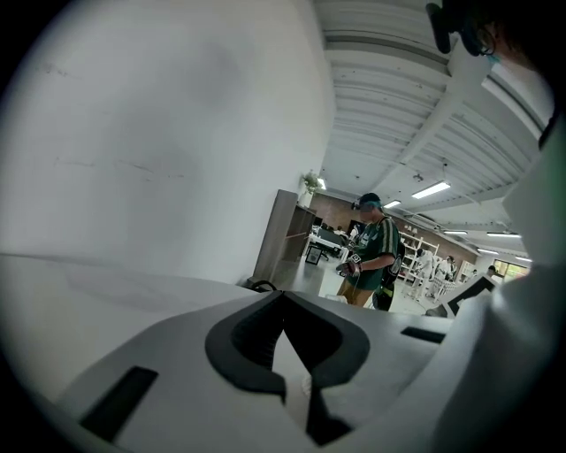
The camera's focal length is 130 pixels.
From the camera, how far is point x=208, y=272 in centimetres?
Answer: 48.3 cm
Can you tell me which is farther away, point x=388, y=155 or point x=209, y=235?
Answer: point x=388, y=155
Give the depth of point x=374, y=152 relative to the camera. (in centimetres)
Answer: 225.7 cm
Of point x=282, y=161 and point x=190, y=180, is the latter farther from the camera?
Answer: no
